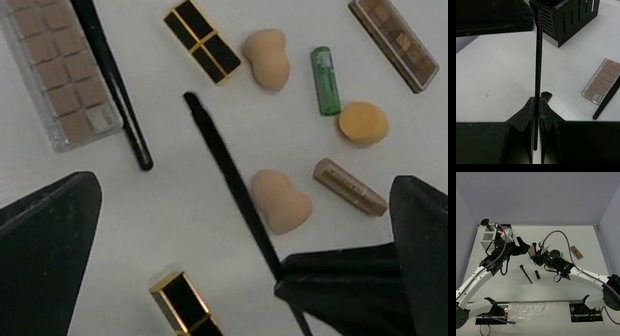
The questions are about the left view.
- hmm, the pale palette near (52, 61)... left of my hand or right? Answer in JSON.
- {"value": "left"}
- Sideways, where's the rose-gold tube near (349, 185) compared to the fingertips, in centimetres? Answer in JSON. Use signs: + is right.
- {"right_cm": 8.2}
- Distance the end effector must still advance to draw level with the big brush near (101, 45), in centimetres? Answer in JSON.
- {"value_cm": 22.2}
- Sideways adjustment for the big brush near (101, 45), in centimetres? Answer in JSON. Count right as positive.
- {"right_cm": -12.1}
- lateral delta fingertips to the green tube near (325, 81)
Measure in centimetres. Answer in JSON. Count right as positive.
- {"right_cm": 6.2}
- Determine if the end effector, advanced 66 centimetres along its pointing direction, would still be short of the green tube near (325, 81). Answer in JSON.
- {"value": false}
